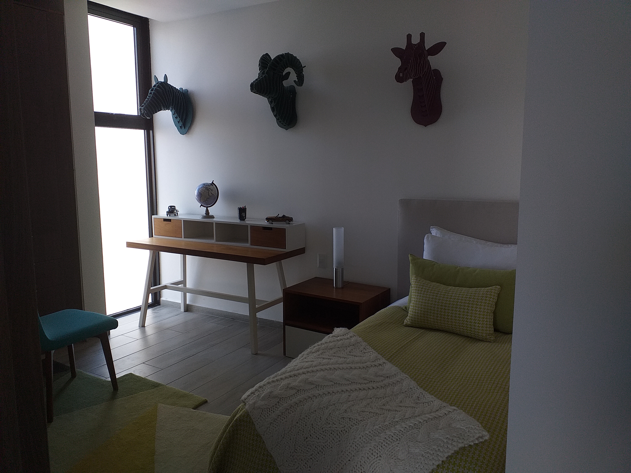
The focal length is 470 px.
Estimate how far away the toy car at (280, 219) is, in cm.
380.4
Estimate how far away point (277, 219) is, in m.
3.77
